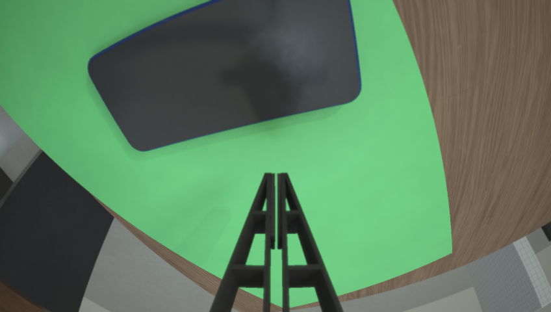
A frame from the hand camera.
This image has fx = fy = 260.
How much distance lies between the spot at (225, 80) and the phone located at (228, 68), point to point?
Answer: 0.3 inches.
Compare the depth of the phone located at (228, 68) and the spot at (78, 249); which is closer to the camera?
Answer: The phone located at (228, 68).
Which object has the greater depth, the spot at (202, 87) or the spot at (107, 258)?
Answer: The spot at (107, 258).
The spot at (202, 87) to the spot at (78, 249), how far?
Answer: 60.7 inches.
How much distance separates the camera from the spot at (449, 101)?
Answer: 5.8 inches.
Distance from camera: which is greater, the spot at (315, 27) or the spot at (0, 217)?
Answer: The spot at (0, 217).
